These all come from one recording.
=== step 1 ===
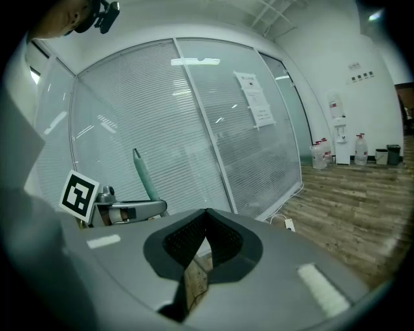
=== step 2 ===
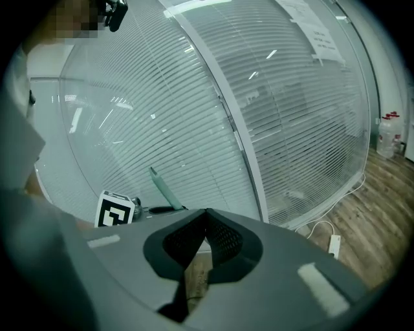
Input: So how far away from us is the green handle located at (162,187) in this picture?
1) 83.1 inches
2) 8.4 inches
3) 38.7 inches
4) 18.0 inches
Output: 2
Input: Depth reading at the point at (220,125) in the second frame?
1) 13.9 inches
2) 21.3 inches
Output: 1
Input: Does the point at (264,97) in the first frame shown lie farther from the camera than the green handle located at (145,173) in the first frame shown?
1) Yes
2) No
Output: 1
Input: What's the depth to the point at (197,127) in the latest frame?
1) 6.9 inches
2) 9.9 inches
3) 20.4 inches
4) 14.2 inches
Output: 4
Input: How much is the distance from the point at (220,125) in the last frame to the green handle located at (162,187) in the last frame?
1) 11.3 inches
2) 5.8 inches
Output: 1
